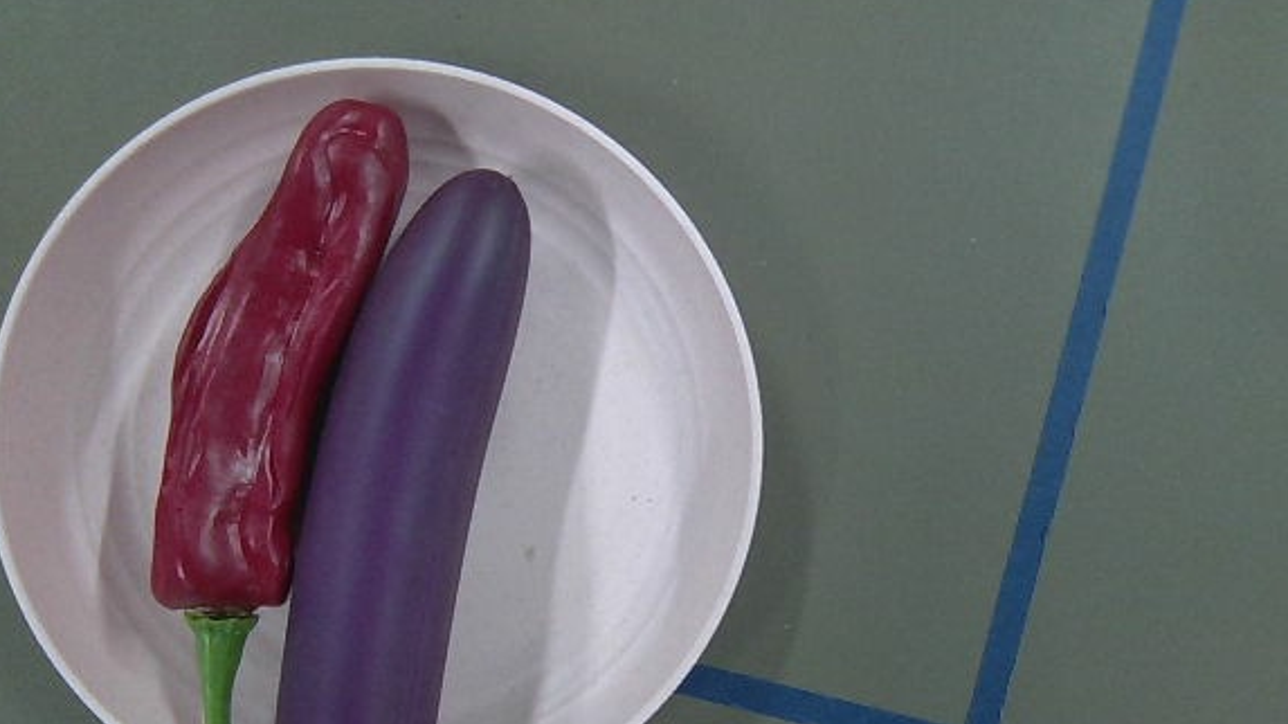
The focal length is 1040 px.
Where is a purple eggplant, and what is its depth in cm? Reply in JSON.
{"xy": [432, 338], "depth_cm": 25.6}
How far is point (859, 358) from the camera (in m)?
0.302
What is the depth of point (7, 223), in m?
0.292
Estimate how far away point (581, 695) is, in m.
0.289
